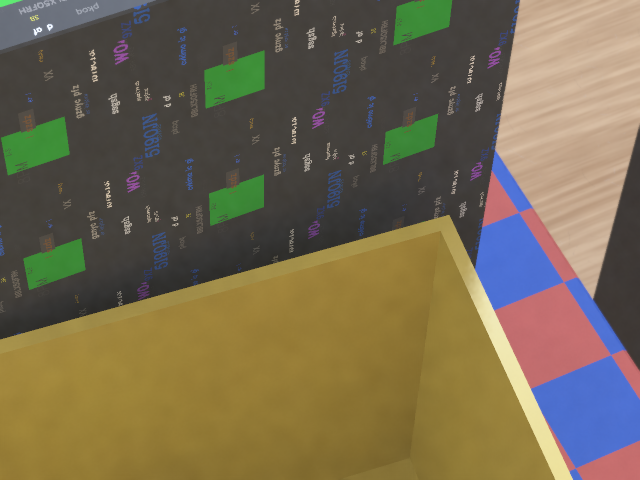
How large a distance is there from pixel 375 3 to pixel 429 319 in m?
0.155

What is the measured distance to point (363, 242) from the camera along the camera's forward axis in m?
0.660

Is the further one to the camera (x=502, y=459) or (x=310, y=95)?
(x=502, y=459)

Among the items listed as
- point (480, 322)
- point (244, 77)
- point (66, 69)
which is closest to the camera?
point (66, 69)

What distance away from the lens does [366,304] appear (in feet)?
2.254

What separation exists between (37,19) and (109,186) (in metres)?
0.081

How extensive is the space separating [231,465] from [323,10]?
231mm

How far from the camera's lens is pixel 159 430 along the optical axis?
27.97 inches

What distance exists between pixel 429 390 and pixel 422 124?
0.407 feet

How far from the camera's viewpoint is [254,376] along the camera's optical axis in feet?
2.303

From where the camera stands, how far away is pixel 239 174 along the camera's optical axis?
25.10 inches

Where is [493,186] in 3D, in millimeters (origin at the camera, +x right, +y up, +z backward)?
(79, 24, -884)

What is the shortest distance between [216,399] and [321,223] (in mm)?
78

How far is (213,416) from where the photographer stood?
2.348ft

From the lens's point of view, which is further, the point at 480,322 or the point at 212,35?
the point at 480,322

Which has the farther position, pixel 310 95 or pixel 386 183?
pixel 386 183

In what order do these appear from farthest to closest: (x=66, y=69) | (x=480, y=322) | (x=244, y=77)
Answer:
(x=480, y=322) → (x=244, y=77) → (x=66, y=69)

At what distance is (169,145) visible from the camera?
0.608 m

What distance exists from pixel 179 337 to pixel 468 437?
0.115 meters

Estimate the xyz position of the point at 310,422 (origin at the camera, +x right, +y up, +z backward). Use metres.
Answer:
(-0.004, -0.070, -0.746)

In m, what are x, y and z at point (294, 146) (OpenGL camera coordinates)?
(-0.008, 0.031, -0.638)

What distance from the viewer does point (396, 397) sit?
0.754 metres

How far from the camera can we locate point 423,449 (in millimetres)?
774
